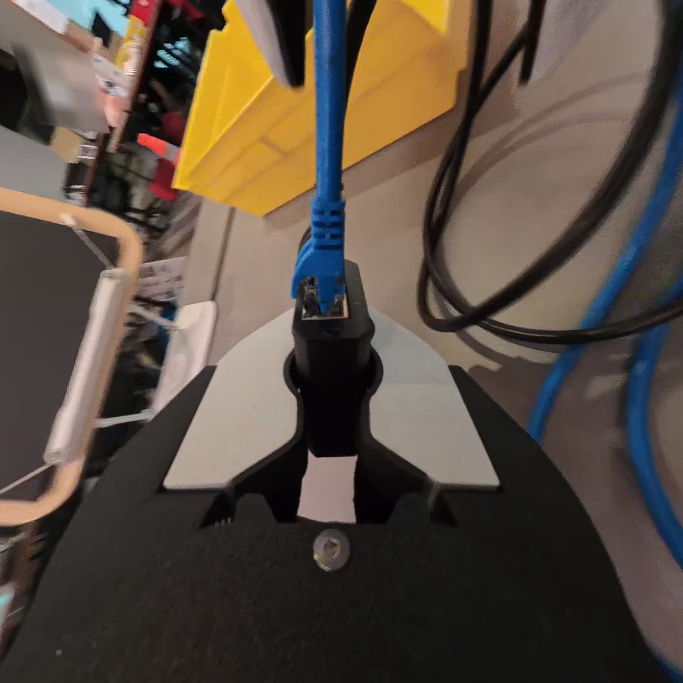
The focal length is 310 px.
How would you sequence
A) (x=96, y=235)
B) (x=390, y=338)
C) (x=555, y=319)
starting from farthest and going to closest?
(x=96, y=235), (x=555, y=319), (x=390, y=338)

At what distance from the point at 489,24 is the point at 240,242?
1.144 ft

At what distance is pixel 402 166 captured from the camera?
23.9 cm

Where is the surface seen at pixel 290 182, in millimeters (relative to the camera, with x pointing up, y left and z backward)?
(166, 53, -314)

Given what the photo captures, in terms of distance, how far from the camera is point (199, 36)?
2203 millimetres

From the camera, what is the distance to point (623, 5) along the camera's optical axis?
152 mm

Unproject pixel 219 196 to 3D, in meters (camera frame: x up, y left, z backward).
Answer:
(0.167, 0.141, -0.347)

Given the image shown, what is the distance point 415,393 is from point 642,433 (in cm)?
10.0

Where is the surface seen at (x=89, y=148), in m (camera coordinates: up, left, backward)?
(2.138, 2.794, -3.301)

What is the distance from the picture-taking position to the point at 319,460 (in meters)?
0.238

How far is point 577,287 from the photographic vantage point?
0.473 ft

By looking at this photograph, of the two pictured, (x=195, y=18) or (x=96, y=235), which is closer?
(x=96, y=235)

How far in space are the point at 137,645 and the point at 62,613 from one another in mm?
16

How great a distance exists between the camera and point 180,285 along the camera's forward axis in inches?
87.57

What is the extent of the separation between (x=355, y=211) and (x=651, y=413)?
0.231 metres

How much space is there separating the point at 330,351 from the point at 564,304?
0.128 metres

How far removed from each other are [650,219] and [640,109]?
59 mm

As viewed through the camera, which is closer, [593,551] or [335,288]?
[593,551]

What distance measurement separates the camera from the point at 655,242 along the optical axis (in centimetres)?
12.8

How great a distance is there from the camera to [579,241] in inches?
4.75

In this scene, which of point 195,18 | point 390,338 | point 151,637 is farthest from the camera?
point 195,18

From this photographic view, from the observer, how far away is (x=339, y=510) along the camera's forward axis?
8.44 inches

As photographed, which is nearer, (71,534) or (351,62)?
(71,534)
